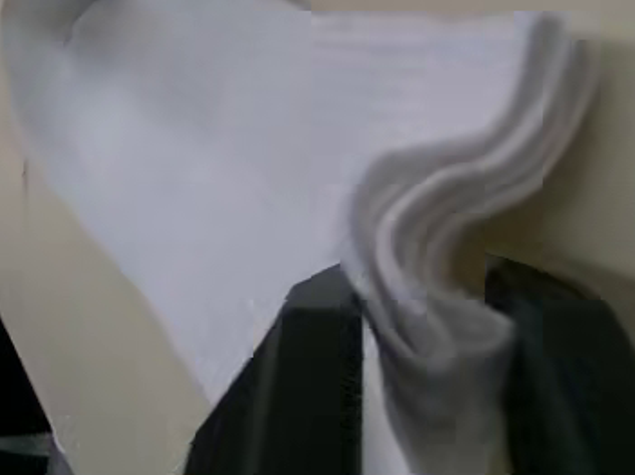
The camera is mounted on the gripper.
Q1. How much distance separates the camera from the spot at (485, 152) (m)?
A1. 0.093 m

Q2. Would you say the spot at (151, 241) lies more than 0.26 m from where the camera is?
A2. No

Q3. Estimate how far from the lens the spot at (225, 179) is. In m, please.
A3. 0.159 m

Q4. The spot at (151, 241) to the spot at (398, 38), how far (m)?
A4. 0.089 m

Q5. Let me know the depth of the spot at (429, 188). In m, please.
A5. 0.091 m

Q6. How distant is the spot at (429, 188) from the spot at (163, 239) (m)?
A6. 0.100 m

Q7. The spot at (485, 152) is how far from the spot at (402, 53) (m)?
A7. 0.033 m

Q8. How much more distant from the viewpoint is the spot at (163, 239) than the spot at (402, 53) (m)?
A8. 0.058 m

